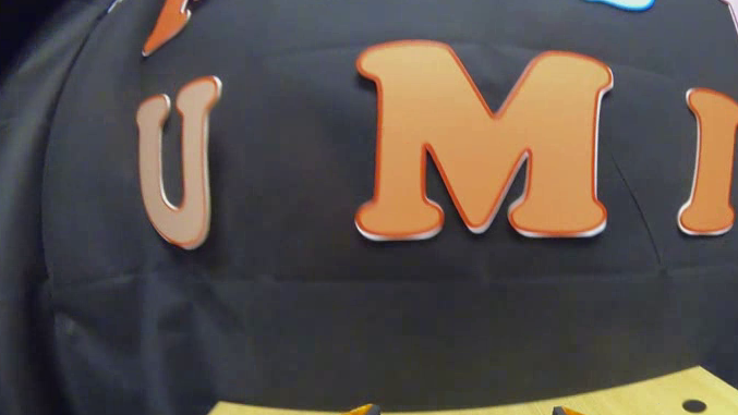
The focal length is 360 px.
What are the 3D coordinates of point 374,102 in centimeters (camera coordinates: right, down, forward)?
(0.0, -16.9, 48.1)

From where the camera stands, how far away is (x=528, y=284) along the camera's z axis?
484 millimetres

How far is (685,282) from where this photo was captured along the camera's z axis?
442 mm

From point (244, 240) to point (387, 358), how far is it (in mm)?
314

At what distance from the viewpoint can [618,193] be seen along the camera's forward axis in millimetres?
443

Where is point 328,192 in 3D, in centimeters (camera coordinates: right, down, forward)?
(-5.9, -2.6, 50.3)

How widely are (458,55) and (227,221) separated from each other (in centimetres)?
44.2

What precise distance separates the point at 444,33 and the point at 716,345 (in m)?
0.955

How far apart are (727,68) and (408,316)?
0.860 meters

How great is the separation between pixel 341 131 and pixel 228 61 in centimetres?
26.4

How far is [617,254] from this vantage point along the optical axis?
18.00 inches

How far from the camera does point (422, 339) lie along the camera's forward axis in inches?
19.88

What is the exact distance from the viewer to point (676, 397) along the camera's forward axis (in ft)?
1.324

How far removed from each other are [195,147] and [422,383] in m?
0.586

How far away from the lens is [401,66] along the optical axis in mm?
466

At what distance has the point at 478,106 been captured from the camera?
0.459m

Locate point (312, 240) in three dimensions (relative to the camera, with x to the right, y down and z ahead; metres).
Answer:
(-0.085, 0.052, 0.515)

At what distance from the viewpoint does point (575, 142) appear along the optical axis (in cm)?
44.3
